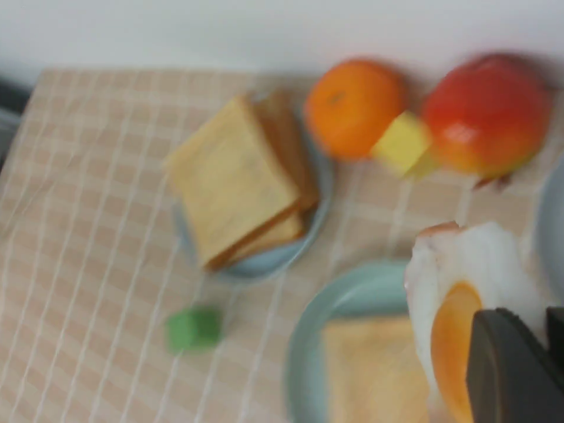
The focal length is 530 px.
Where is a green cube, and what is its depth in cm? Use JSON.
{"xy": [191, 325], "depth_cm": 47.8}
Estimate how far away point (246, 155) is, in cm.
43.9
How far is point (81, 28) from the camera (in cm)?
56.3
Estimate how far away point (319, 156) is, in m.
0.463
